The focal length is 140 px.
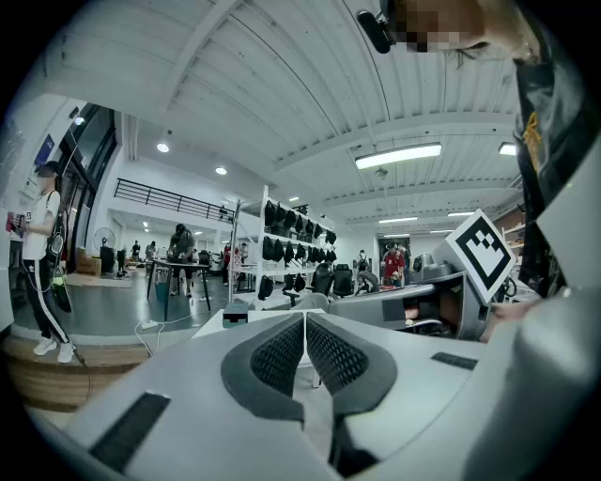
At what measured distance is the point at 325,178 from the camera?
2832 millimetres

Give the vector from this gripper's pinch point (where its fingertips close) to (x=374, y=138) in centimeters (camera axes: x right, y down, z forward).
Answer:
(89.4, -138.4, 135.4)

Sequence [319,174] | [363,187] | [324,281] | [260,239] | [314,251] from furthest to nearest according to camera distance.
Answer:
[363,187] > [319,174] > [314,251] > [324,281] > [260,239]

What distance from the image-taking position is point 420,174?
2.26 metres

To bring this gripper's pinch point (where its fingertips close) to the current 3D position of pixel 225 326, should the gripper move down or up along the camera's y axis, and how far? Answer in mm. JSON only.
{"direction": "down", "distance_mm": 414}

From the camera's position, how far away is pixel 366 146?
1.82 meters

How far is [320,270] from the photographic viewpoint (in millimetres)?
1755

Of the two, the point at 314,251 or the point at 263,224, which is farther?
the point at 314,251

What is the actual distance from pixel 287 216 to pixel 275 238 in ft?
1.12

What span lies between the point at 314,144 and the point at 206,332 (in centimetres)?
251.4

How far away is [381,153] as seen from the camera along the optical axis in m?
1.55

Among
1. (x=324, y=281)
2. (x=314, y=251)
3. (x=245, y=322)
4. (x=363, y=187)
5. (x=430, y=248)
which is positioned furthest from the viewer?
(x=430, y=248)

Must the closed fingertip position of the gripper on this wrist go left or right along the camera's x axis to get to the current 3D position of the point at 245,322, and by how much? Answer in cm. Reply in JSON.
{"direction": "left", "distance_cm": 33.5}

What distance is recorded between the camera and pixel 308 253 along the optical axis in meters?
2.20

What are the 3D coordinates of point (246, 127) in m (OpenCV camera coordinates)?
(-0.787, -1.590, 1.560)

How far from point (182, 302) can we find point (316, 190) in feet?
12.18

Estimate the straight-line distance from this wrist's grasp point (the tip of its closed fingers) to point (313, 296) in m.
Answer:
1.62

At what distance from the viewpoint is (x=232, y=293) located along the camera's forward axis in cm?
170.4

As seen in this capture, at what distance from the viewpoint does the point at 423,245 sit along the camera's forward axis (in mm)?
4056

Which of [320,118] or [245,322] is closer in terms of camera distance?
[245,322]

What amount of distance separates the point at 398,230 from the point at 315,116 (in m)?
4.42

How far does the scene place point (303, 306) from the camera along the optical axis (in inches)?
60.43

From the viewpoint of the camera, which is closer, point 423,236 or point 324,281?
point 324,281

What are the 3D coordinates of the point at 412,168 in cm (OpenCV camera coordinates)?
(209.3, -142.0, 214.4)

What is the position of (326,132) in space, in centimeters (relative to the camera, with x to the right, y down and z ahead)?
(32.2, -155.7, 170.8)

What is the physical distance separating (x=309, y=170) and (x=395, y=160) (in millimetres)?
1554

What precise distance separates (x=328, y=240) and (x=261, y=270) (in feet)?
5.78
